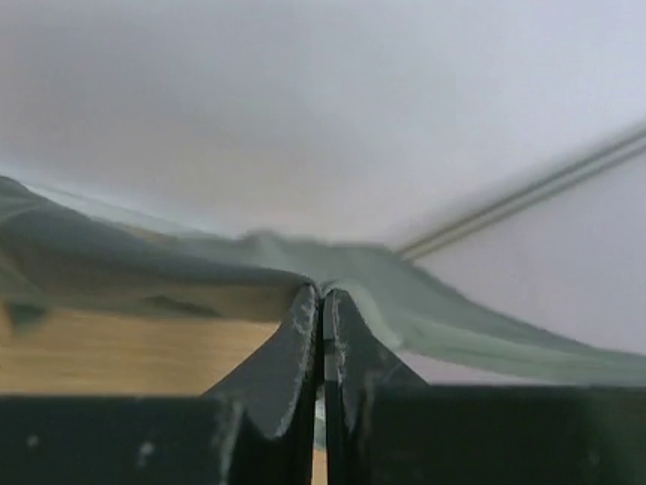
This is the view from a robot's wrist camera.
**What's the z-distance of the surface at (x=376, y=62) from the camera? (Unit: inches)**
23.9

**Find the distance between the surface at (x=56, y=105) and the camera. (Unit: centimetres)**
58.3

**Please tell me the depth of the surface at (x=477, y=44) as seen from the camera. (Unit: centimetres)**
60.6

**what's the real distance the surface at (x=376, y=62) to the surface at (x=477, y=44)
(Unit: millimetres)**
109

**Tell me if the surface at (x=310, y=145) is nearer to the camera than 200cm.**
yep

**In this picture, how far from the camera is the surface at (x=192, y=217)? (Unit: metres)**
0.825

